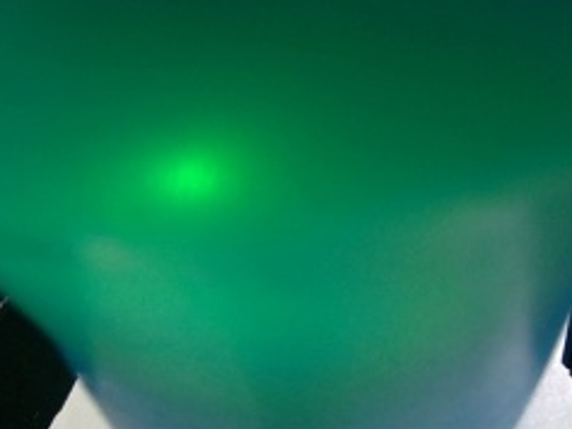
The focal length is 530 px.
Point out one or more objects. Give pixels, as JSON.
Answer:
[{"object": "bottle", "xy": [261, 213]}]

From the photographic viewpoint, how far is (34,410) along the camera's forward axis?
0.271 feet

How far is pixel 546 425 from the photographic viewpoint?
0.151 m

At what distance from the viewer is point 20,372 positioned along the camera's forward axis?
0.259ft

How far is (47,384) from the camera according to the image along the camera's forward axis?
0.087 meters

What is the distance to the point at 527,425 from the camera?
0.149m

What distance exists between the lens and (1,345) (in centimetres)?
7.4
